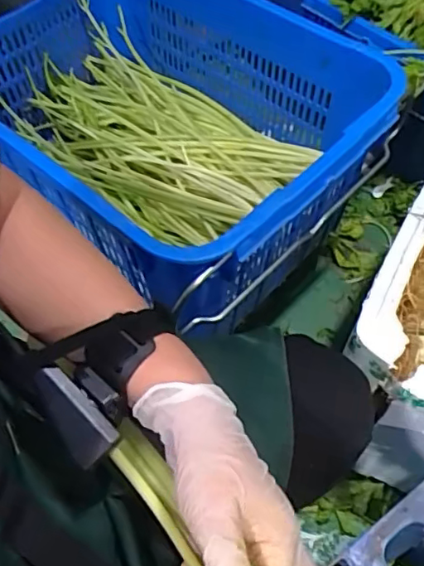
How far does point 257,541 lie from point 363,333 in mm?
302

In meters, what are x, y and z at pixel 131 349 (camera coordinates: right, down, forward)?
(-0.049, 0.040, 0.349)

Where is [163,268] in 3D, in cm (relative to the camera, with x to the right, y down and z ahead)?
(-4.8, -1.5, 56.5)

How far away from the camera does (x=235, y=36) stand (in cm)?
85.7

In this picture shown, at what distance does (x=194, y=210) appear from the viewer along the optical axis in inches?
33.56

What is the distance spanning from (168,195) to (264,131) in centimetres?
20.7

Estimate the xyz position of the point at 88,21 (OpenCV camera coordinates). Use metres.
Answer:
(-0.211, -0.447, 0.969)

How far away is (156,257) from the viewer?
0.560 metres

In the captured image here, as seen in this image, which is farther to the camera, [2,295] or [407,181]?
[407,181]

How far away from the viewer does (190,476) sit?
0.312 meters

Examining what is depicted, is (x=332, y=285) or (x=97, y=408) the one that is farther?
(x=332, y=285)

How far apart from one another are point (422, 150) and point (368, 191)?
13.4 centimetres

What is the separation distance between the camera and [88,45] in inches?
39.40

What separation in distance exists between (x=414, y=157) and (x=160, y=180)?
0.487m

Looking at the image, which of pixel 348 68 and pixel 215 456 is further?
pixel 348 68

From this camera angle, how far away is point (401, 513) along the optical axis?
52.4 cm

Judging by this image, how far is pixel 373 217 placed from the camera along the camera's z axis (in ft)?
3.597

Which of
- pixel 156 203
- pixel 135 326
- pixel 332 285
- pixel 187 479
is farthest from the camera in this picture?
pixel 332 285

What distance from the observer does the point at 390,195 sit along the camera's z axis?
109.0 cm

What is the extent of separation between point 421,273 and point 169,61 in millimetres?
581

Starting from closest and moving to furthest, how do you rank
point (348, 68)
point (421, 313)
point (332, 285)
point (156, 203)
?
point (421, 313) < point (348, 68) < point (156, 203) < point (332, 285)

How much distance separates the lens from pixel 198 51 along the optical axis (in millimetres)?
935

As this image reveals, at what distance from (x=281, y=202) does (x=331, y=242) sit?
492 mm
